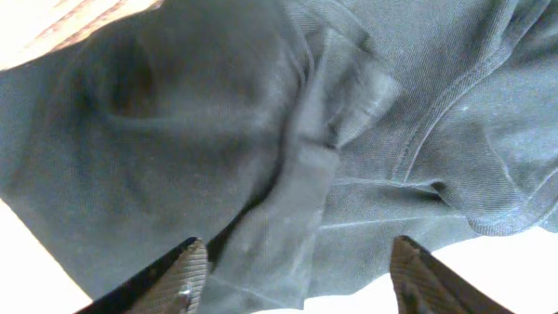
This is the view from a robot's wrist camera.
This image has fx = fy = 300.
Operator: Give the depth of the garment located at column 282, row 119 relative to the camera. I need it in millimeters.
Robot: Its depth is about 158 mm.
Operator: I need to line up with the garment. How far sideways? I need it in millimeters.
Robot: Approximately 8 mm to the left.
